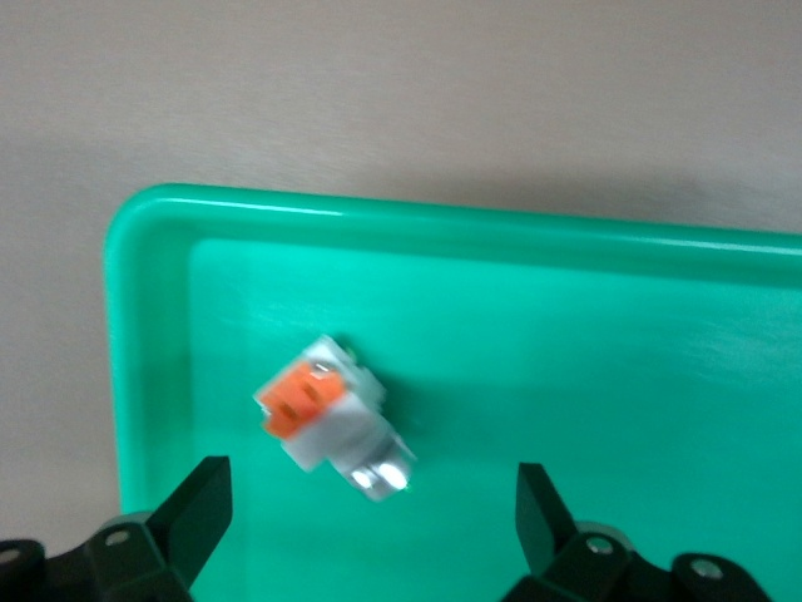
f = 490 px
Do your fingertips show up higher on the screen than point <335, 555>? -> yes
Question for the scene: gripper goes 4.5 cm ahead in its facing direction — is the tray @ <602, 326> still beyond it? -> no
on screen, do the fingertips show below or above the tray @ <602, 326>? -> below
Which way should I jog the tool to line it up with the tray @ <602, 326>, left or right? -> right
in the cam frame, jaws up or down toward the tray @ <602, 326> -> up
